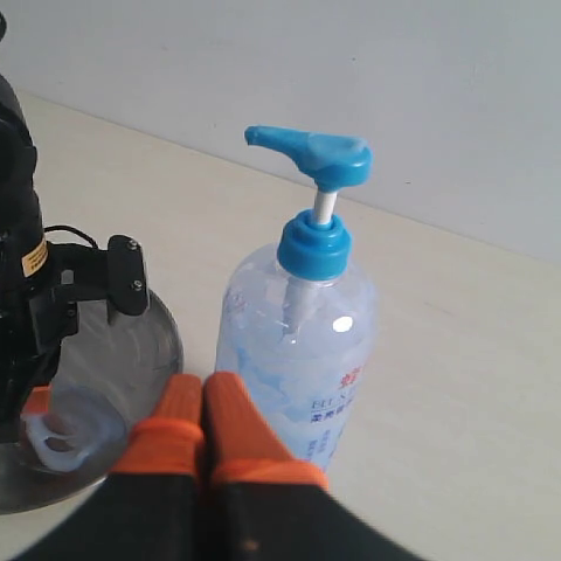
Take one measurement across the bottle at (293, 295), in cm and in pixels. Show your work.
Physical size: about 8.2 cm
Opposite edges: (226, 287), (376, 307)
Size in the image = sqrt((376 - 226)^2 + (307 - 287)^2) = 151 px
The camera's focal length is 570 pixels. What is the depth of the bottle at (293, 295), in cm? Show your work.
Distance from the camera = focal length * physical size / size in the image = 570 * 8.2 / 151 = 31.0 cm
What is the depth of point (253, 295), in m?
0.31
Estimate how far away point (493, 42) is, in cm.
54.0
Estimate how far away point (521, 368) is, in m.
0.52
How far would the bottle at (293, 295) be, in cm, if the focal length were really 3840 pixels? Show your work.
Distance from the camera = focal length * physical size / size in the image = 3840 * 8.2 / 151 = 208.5 cm
